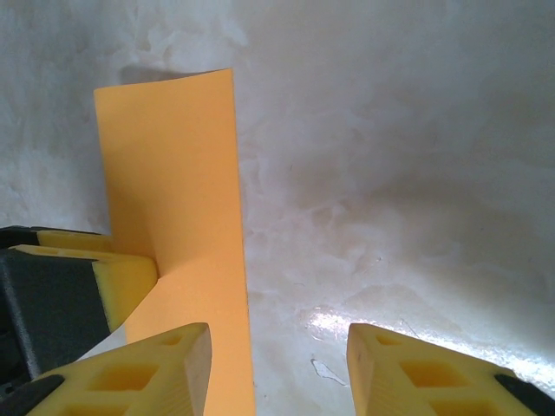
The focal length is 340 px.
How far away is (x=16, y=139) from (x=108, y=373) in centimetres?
36.2

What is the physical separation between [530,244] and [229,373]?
0.15m

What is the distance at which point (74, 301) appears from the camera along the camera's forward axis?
14.9 centimetres

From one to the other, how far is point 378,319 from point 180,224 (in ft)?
0.36

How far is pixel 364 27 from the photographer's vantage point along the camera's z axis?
0.363 feet

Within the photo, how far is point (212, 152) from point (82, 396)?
0.399ft

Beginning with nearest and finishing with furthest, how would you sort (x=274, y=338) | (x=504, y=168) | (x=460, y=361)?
1. (x=460, y=361)
2. (x=504, y=168)
3. (x=274, y=338)

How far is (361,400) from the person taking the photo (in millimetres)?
82

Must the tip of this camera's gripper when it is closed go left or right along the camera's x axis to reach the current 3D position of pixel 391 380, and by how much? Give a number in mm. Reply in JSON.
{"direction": "right", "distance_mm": 20}

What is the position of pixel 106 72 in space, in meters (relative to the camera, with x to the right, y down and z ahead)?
(-0.107, -0.087, 0.211)

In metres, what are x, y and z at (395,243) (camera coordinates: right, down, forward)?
(0.040, 0.011, 0.117)

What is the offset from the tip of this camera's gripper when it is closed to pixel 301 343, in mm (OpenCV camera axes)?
(10, 23, 58)

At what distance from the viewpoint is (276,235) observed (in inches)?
5.87

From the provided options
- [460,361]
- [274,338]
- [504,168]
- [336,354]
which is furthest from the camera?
[274,338]

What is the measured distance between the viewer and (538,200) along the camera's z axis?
91 millimetres

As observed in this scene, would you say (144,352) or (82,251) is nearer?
(144,352)

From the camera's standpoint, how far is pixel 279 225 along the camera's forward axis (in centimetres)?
14.7

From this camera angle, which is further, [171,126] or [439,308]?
[171,126]

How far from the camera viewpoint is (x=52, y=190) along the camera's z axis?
29.9cm

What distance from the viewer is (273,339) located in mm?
161

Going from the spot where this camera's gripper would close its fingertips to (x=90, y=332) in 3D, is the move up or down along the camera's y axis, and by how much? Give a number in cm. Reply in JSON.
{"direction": "down", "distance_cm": 1.9}

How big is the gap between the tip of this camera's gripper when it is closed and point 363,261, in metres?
0.05

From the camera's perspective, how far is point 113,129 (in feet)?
0.70

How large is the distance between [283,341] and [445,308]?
76 mm

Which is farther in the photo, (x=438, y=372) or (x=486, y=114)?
(x=486, y=114)

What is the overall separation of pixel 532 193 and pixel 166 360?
0.10 metres

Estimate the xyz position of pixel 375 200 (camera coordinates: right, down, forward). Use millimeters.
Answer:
(34, -4, 118)
